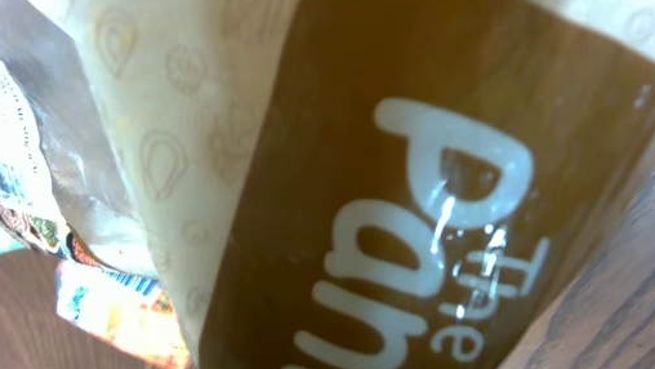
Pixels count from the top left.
- excess range of the spot at (38,365) relative to the spot at (57,94) (cm): 22.2
- excess range of the spot at (5,343) relative to the spot at (18,124) (cm): 20.4
- excess range of the spot at (142,333) relative to the spot at (557,339) (cm): 3.1
- the spot at (115,325) to the spot at (5,343) straight line (cm): 22.2
- the spot at (115,325) camera range (cm): 19.6
